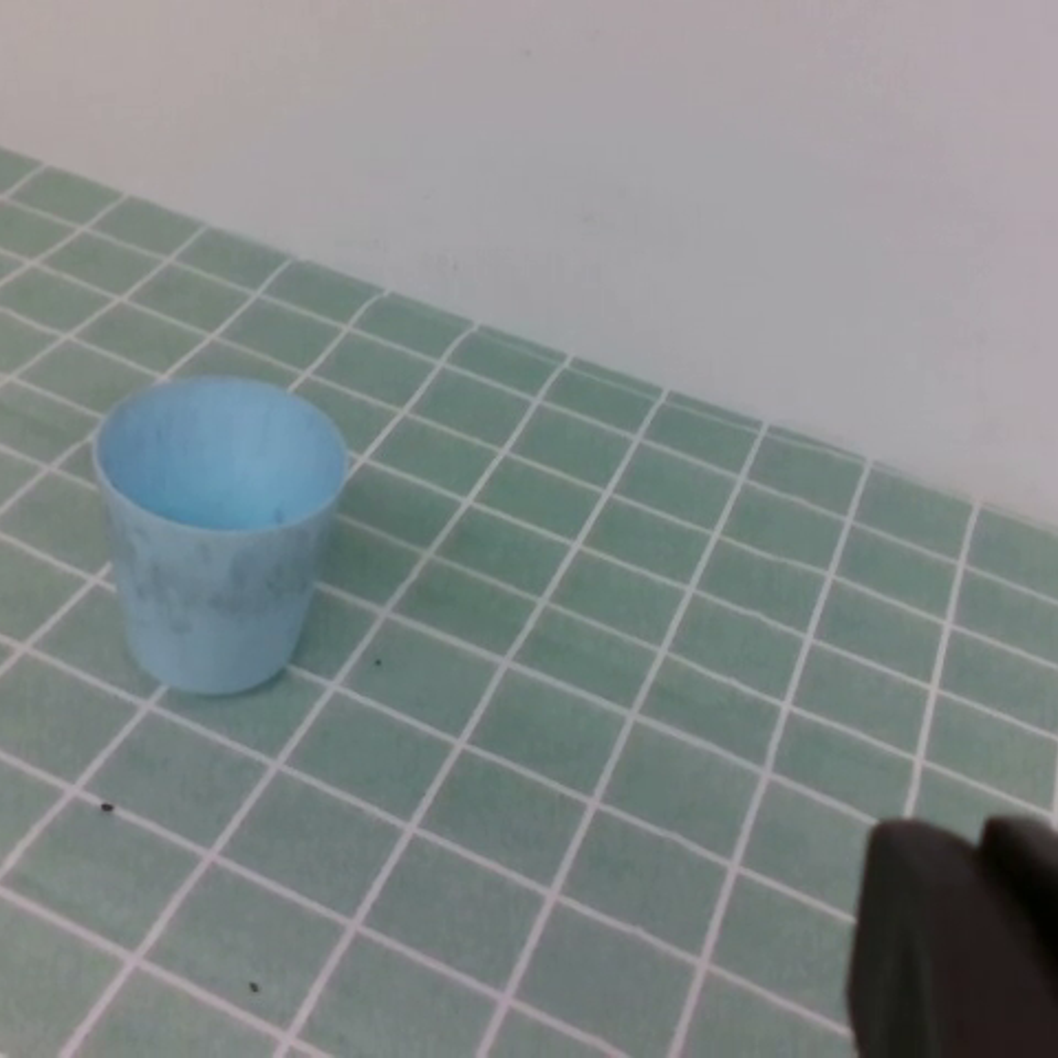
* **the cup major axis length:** 4.0 inches
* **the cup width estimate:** 2.7 inches
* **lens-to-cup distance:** 17.5 inches
